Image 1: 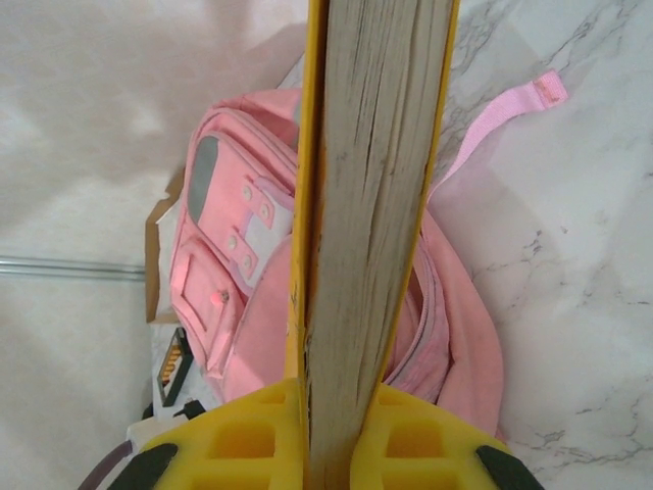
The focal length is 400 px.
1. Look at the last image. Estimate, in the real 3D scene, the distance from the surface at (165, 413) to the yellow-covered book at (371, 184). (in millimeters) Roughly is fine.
around 845 mm
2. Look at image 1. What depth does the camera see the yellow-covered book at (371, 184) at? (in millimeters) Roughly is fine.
around 48 mm
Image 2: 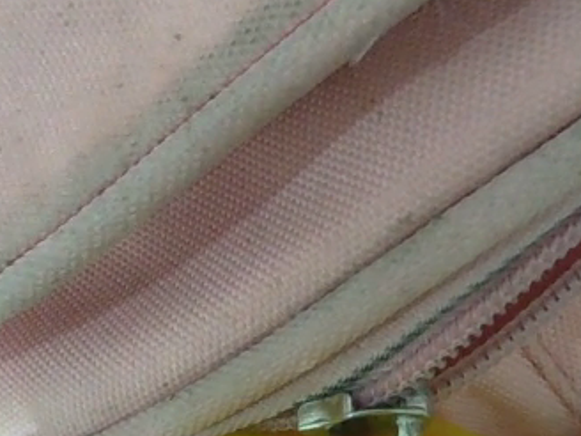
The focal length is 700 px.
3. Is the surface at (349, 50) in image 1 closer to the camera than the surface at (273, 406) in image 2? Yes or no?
yes
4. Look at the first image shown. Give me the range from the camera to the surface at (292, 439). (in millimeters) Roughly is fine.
around 66 mm
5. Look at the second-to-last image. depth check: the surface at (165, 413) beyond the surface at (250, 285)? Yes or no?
yes
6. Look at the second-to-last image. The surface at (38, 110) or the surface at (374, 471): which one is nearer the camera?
the surface at (374, 471)
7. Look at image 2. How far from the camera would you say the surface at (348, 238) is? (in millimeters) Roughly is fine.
around 73 mm
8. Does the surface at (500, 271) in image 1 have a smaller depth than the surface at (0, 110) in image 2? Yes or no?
no
